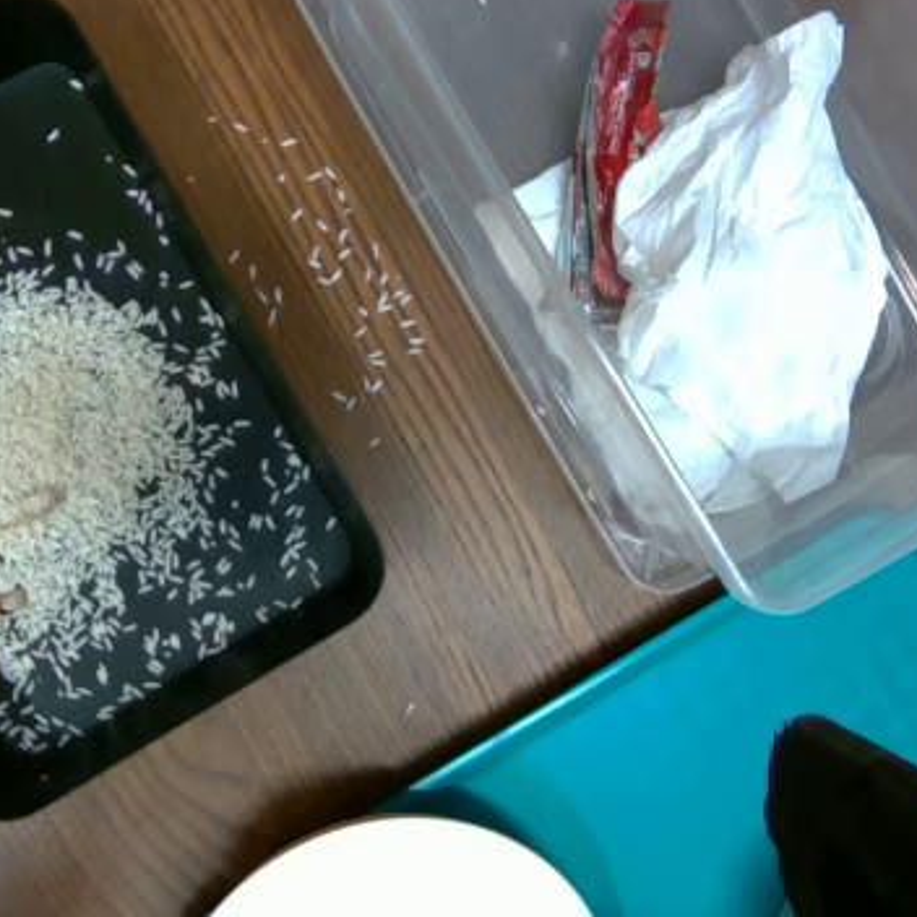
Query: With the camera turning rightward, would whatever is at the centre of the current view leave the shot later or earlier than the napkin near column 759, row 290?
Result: earlier
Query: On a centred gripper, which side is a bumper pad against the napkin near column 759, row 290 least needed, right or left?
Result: left
